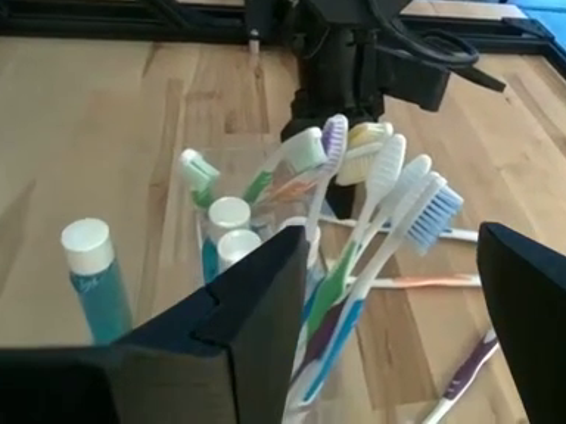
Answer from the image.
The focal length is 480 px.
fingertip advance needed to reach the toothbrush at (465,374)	14 centimeters
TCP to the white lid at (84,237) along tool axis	11 centimeters
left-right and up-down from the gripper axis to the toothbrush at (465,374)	right: 6 centimeters and down: 18 centimeters
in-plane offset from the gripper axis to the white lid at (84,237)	left: 15 centimeters and down: 7 centimeters
